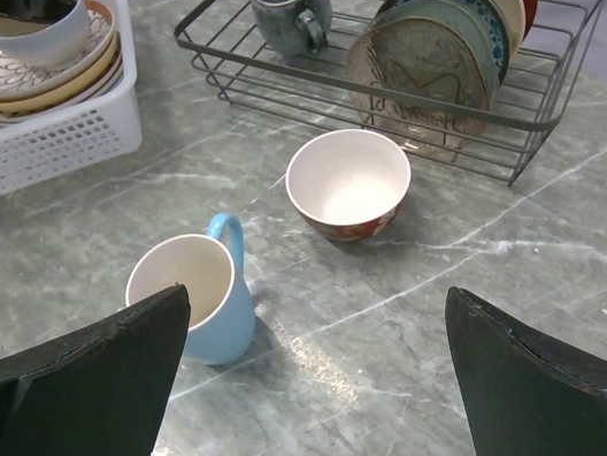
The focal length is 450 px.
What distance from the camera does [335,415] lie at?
1.183 ft

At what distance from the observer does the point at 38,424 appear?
0.077m

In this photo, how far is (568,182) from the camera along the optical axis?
1.470 feet

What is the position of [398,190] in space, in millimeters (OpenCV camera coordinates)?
(90, -35, 426)

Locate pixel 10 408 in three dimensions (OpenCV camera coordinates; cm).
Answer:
(-4.5, 2.8, 7.0)

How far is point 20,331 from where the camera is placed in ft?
1.494

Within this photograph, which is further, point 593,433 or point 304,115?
point 304,115

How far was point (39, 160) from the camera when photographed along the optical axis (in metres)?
0.525

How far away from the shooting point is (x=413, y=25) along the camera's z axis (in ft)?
1.381

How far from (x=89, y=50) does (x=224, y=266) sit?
15.91 inches

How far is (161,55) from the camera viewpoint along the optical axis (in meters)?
0.684

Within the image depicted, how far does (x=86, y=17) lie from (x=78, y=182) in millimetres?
213

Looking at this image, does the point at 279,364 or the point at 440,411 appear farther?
the point at 279,364

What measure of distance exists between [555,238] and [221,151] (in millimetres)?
379

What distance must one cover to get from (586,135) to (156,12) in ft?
2.174

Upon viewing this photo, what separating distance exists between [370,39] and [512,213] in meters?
0.224

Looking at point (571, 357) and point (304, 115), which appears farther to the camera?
point (304, 115)

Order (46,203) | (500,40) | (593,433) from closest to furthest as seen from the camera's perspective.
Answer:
(593,433) < (500,40) < (46,203)

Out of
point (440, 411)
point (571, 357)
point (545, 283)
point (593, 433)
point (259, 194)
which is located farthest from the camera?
point (259, 194)

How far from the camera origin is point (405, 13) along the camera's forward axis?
0.433 m

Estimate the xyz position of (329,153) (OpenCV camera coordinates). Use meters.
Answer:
(0.026, -0.074, 0.457)

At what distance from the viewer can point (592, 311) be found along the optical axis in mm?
372

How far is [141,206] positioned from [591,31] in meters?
0.544
